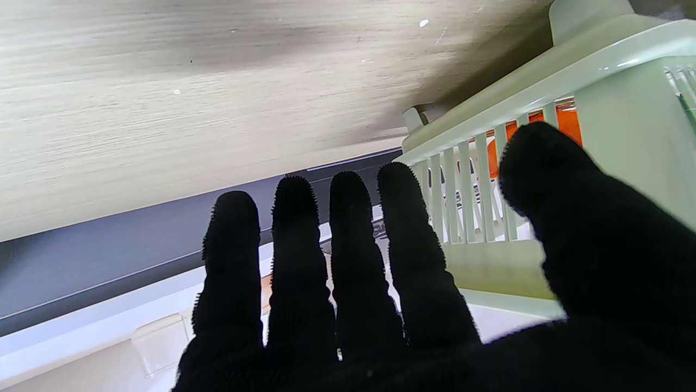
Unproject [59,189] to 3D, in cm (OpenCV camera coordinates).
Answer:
(-25.6, -0.4, 25.7)

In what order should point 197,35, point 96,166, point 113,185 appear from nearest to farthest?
1. point 197,35
2. point 96,166
3. point 113,185

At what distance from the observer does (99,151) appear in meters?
0.215

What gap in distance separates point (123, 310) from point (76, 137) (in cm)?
35.7

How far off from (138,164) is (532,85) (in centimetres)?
31.7

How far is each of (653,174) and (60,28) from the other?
0.282m

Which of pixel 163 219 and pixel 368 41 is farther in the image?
pixel 163 219

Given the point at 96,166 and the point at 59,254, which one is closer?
the point at 96,166

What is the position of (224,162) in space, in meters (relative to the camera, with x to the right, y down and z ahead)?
(-0.140, -0.035, 0.331)

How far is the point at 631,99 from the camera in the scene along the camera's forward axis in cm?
16.5

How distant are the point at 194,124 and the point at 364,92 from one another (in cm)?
14.0

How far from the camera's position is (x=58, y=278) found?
418 millimetres

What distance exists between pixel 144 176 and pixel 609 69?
0.377m

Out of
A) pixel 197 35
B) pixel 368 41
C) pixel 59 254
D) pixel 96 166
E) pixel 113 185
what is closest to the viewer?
pixel 197 35

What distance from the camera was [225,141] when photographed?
27.1cm

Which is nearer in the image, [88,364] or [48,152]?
[48,152]

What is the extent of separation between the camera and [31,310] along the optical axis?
40.5 centimetres

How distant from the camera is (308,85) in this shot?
216 mm

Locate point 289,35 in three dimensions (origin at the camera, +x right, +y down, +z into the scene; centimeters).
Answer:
(-3.2, -8.3, 15.6)

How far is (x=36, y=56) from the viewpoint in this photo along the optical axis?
0.387 feet

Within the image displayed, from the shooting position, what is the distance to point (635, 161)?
162mm

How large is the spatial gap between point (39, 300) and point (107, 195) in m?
0.250

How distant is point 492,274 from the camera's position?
0.220 meters
